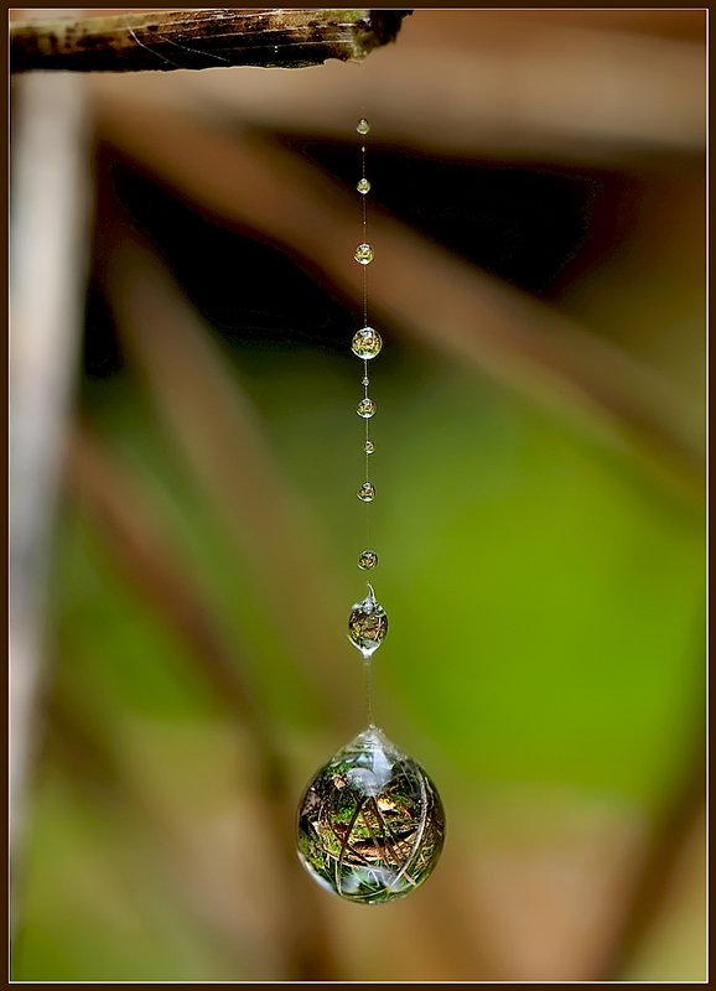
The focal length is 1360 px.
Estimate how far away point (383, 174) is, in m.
0.037
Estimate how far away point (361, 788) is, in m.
0.029
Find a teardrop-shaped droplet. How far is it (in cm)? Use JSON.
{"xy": [371, 823], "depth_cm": 2.9}
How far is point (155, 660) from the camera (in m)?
0.038
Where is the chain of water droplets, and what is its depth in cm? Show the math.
Location: (368, 351)
Edges: (363, 118), (368, 717)
Apparent size = √((368 - 363)² + (717 - 118)²) = 599 px
Actual size ≈ 1.4 cm
Distance from the camera = focal length × actual size / apparent size = 1360 × 1.4 / 599 = 3.2 cm
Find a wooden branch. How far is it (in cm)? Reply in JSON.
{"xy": [196, 39], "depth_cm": 2.9}
